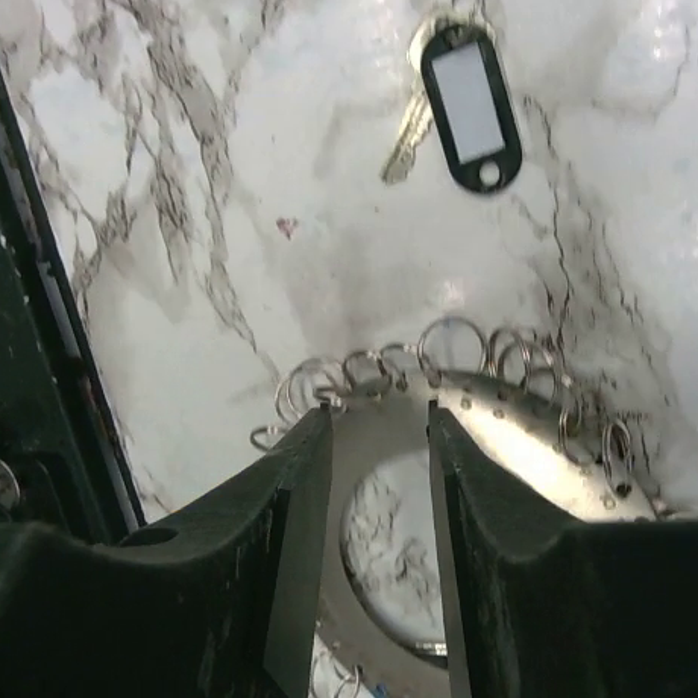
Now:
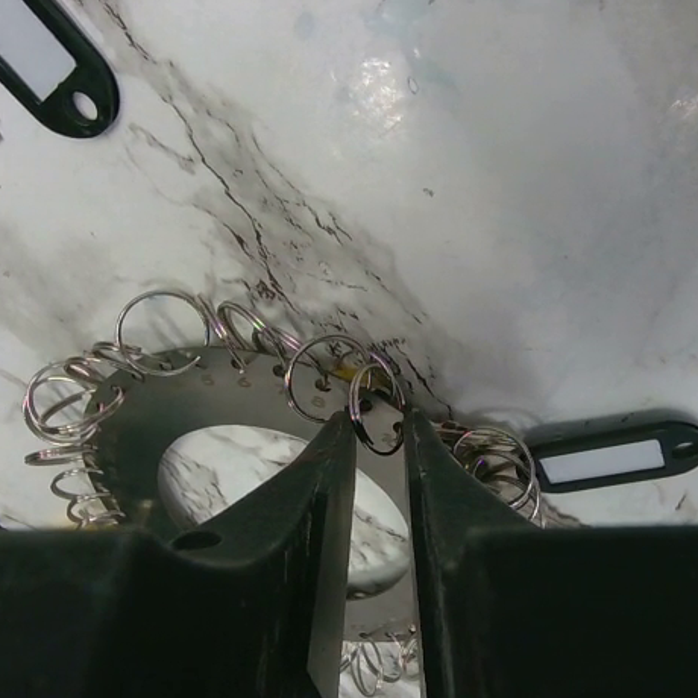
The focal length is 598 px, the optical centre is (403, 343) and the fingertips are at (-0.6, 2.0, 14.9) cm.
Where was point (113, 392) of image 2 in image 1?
[370, 394]
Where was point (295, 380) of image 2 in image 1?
[546, 423]
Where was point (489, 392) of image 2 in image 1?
out of view
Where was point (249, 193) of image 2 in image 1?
[578, 266]
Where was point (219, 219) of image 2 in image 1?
[542, 278]
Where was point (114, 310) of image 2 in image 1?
[406, 326]
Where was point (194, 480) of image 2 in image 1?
[374, 505]
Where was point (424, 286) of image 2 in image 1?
[685, 374]
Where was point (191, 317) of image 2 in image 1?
[472, 349]
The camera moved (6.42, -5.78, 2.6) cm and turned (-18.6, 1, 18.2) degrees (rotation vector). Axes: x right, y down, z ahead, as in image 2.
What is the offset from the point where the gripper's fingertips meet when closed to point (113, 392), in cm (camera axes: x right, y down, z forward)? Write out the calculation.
Same point in image 1: (370, 394)
Lens distortion: small
With the camera's turn undone = (370, 394) rotated by (18.6, -1, -18.2) degrees = (345, 210)
Disparity in x = 345 - 113 = 232 px
Pixels from centre = 345 - 403 = -58 px
Depth = (focal length * move right - pixels from centre * move ahead) / disparity = (598 * 6.42 - (-58) * 2.6) / 232 = (3839.16 - (-150.8)) / 232 = 3989.96 / 232 = 17.2 cm
Right of the camera = (x - centre x) * depth / focal length = (113 - 403) * 17.2 / 598 = -8.3 cm
Down from the camera = (y - centre y) * depth / focal length = (392 - 343) * 17.2 / 598 = 1.4 cm
From the fingertips = (right, down, depth) - fingertips = (-8.3, 1.4, 17.2) - (-0.6, 2.0, 14.9) = (-7.7, -0.6, 2.3) cm
Between the fingers? no
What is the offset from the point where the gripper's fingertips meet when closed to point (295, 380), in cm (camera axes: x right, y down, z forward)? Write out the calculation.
Same point in image 1: (546, 423)
Lens distortion: small
With the camera's turn undone = (546, 423) rotated by (18.6, -1, -18.2) degrees = (525, 182)
Disparity in x = 525 - 295 = 230 px
Pixels from centre = 525 - 403 = 122 px
Depth = (focal length * move right - pixels from centre * move ahead) / disparity = (598 * 6.42 - 122 * 2.6) / 230 = (3839.16 - 317.2) / 230 = 3521.96 / 230 = 15.3 cm
Right of the camera = (x - centre x) * depth / focal length = (295 - 403) * 15.3 / 598 = -2.8 cm
Down from the camera = (y - centre y) * depth / focal length = (380 - 343) * 15.3 / 598 = 0.9 cm
From the fingertips = (right, down, depth) - fingertips = (-2.8, 0.9, 15.3) - (-0.6, 2.0, 14.9) = (-2.2, -1.1, 0.4) cm
Between the fingers? maybe
